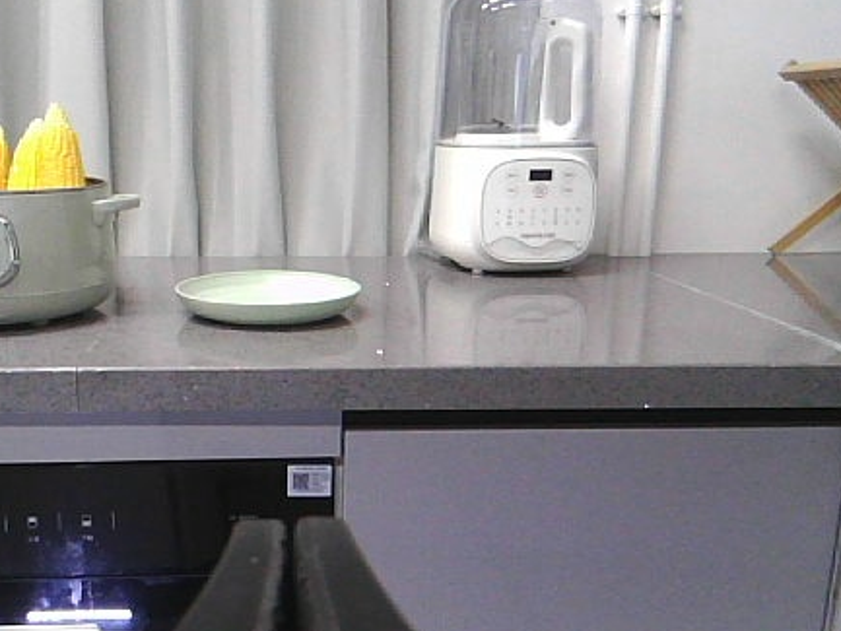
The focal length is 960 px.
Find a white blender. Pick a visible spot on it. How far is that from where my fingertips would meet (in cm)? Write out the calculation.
Where the fingertips would meet: pixel (293, 591), depth ≈ 12.0 cm
White blender: pixel (515, 152), depth ≈ 120.6 cm
Forward = object depth - fingertip depth = 120.6 - 12.0 = 108.6 cm
Right of the fingertips ≈ 27.8 cm
Down from the fingertips ≈ -27.9 cm
Total distance = sqrt(forward^2 + right^2 + down^2) = sqrt(108.6^2 + 27.8^2 + (-27.9)^2) = 115.5 cm
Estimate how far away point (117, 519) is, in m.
0.852
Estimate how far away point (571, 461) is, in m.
0.847
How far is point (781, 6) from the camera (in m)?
1.362
